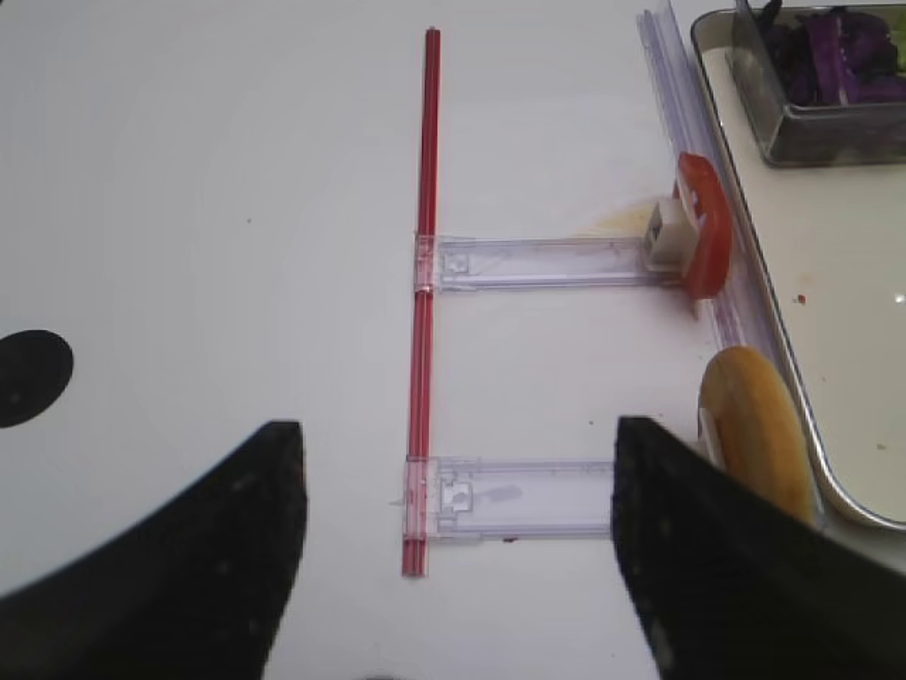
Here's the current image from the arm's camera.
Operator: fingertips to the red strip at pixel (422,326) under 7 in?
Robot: no
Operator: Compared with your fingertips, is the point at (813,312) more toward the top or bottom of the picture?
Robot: top
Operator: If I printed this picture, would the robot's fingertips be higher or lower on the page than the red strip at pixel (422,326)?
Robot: lower
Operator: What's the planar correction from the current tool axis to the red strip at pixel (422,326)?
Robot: left 0.6 in / down 3.2 in
